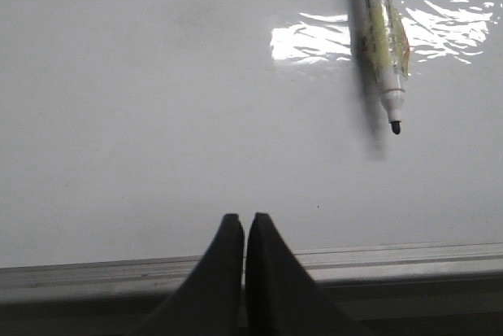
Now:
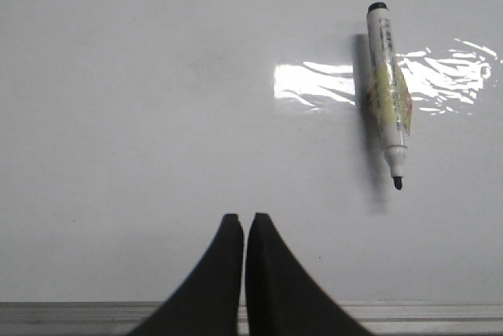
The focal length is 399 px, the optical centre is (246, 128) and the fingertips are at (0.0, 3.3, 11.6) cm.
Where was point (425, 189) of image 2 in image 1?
[424, 132]
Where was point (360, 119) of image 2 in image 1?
[356, 66]
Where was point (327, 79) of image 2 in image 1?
[320, 27]
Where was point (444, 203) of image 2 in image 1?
[444, 146]
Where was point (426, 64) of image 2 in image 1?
[425, 6]
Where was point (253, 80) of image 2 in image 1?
[243, 32]
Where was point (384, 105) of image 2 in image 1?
[380, 48]
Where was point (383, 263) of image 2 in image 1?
[383, 208]
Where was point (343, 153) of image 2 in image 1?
[339, 102]
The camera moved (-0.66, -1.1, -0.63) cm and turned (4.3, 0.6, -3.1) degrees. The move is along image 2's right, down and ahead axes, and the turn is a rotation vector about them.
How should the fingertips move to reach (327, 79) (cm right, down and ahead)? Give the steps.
Same point in image 1: (320, 27)
Lens distortion: small
Without the rotation = (320, 27) rotated by (-4.3, -0.6, 3.1) degrees = (319, 62)
Shift in y = 62 - 79 = -17 px
Pixels from centre = 62 - 128 = -66 px
Depth = (focal length * move down - pixels from centre * move ahead) / shift = (399 * (-1.1) - (-66) * (-0.63)) / (-17) = (-438.9 - 41.58) / (-17) = -480.48 / (-17) = 28.3 cm
Right of the camera = (x - centre x) * depth / focal length = (327 - 246) * 28.3 / 399 = 5.7 cm
Down from the camera = (y - centre y) * depth / focal length = (79 - 128) * 28.3 / 399 = -3.5 cm
Offset = (right, down, depth) - fingertips = (5.7, -3.5, 28.3) - (0.0, 3.3, 11.6) = (5.7, -6.8, 16.7) cm
Between the fingers? no
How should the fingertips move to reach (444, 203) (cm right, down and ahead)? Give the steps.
Same point in image 1: (444, 146)
Lens distortion: small
Without the rotation = (444, 146) rotated by (-4.3, -0.6, 3.1) degrees = (438, 187)
Shift in y = 187 - 203 = -16 px
Pixels from centre = 187 - 128 = 59 px
Depth = (focal length * move down - pixels from centre * move ahead) / shift = (399 * (-1.1) - 59 * (-0.63)) / (-16) = (-438.9 - (-37.17)) / (-16) = -401.73 / (-16) = 25.1 cm
Right of the camera ≈ 12.3 cm
Down from the camera ≈ 4.7 cm
Offset = (right, down, depth) - fingertips = (12.3, 4.7, 25.1) - (0.0, 3.3, 11.6) = (12.3, 1.4, 13.5) cm
Between the fingers? no
